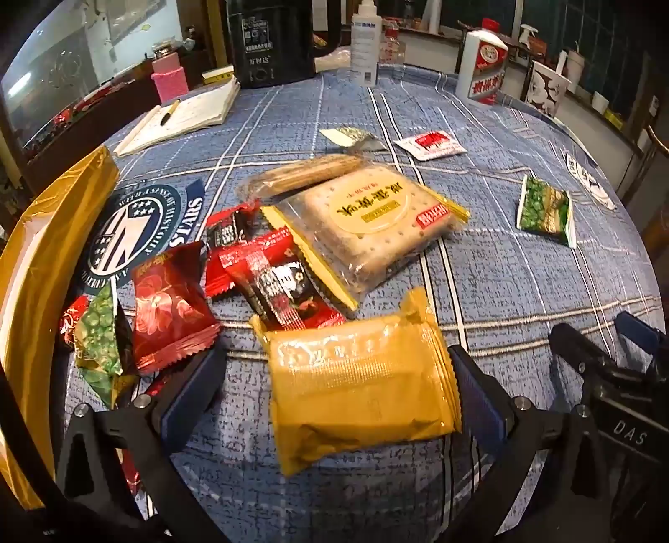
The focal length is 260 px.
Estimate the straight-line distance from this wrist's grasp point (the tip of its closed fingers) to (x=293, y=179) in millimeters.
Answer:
98

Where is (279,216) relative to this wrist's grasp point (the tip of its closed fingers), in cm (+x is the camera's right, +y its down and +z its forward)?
(-2.9, -6.8, 0.9)

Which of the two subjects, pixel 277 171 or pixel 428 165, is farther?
pixel 428 165

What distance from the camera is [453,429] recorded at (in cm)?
8.3

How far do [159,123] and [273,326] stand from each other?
0.401 m

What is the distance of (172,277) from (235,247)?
34 mm

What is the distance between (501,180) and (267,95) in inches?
13.11

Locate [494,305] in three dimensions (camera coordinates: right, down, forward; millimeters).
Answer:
(91, 17, 123)

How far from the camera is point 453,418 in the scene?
8.4cm

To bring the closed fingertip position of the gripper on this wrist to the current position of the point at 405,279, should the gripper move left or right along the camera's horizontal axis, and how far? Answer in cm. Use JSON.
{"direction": "right", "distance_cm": 3.9}

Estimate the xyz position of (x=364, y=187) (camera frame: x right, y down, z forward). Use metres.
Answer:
(0.019, -0.052, 0.146)

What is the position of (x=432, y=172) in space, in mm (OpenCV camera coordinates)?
(82, -84, 187)

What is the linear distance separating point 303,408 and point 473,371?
2.57 inches

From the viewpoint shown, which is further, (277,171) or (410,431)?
(277,171)

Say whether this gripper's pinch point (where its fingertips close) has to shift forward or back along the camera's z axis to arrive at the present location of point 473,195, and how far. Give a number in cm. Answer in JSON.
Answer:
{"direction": "forward", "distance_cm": 4.3}

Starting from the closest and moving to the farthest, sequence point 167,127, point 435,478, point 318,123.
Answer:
point 435,478 < point 318,123 < point 167,127

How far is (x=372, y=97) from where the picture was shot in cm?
28.9

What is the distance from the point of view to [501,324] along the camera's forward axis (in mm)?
116

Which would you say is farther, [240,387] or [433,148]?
[433,148]

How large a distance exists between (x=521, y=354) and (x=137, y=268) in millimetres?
204

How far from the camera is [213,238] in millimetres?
123

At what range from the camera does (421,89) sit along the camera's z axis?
0.331 metres

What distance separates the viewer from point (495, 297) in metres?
0.126

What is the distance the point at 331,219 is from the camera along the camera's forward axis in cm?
13.1

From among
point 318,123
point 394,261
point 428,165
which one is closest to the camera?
point 394,261

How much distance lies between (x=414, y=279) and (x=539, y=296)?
89 millimetres

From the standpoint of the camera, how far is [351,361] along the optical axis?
3.31 inches
